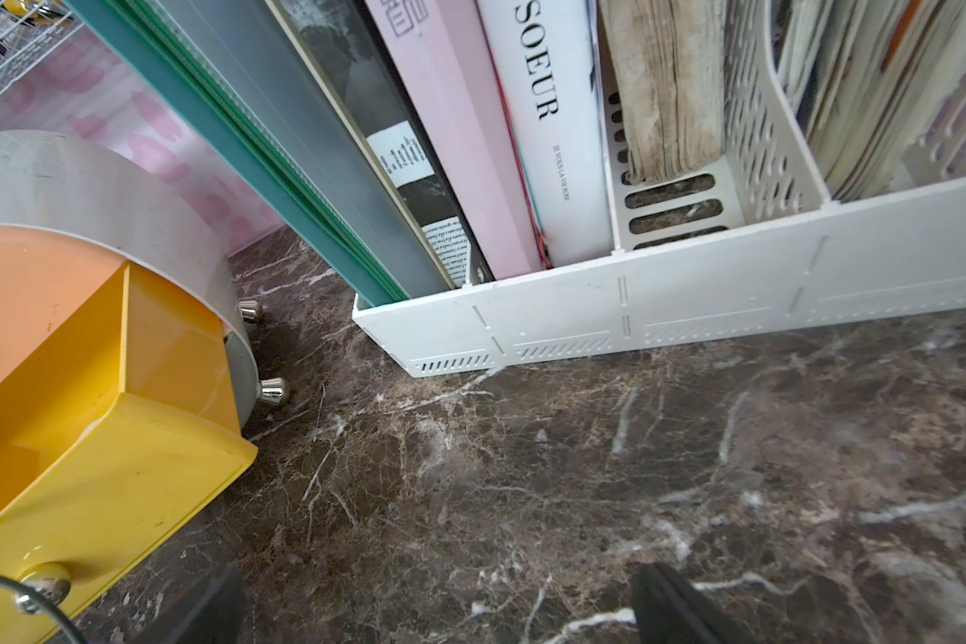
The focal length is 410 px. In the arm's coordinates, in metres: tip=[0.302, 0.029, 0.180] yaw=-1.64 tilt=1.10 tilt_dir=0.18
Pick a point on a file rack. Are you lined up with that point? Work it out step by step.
File rack: pixel (737, 282)
Where the gripper would land if it went straight down: (568, 621)
Error right in the image ≈ 0.116 m
Error up in the image ≈ 0.133 m
Image right, in the arm's axes = (cos(yaw), sin(yaw)) = (cos(-1.64), sin(-1.64)) = (-0.069, -0.998)
Image up, in the arm's axes = (-sin(yaw), cos(yaw)) = (0.998, -0.069)
Move = error right × image right + error up × image up = 0.116 × (-0.069, -0.998) + 0.133 × (0.998, -0.069) = (0.125, -0.125) m
Target = tip + move = (0.302, 0.029) + (0.125, -0.125) = (0.427, -0.096) m
Distance to move = √(0.125² + (-0.125)²) = 0.177 m
Lined up (within 0.02 m)? 0.177 ≥ 0.02, so no
